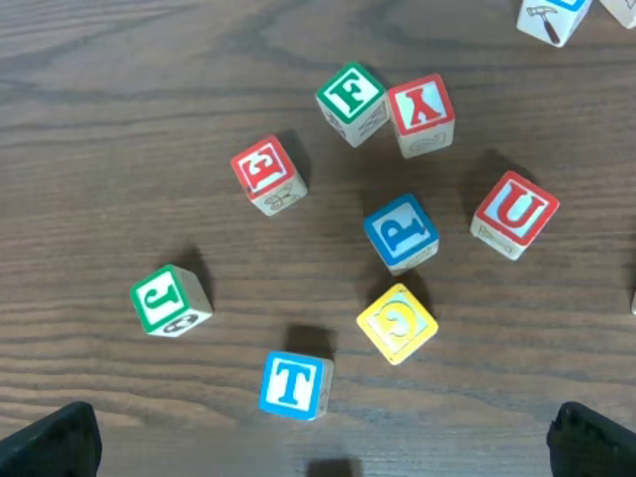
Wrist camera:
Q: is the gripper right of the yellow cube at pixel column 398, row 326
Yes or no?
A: No
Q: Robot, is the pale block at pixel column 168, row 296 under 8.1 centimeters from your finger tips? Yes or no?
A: No
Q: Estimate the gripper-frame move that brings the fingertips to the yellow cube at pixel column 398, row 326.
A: Right 3.9 centimeters; down 5.8 centimeters; forward 12.5 centimeters
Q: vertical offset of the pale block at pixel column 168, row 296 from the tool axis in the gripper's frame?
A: Down 6.0 centimeters
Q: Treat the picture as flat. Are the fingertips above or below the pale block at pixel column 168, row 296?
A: Below
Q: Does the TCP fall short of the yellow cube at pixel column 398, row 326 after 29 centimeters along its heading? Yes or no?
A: No
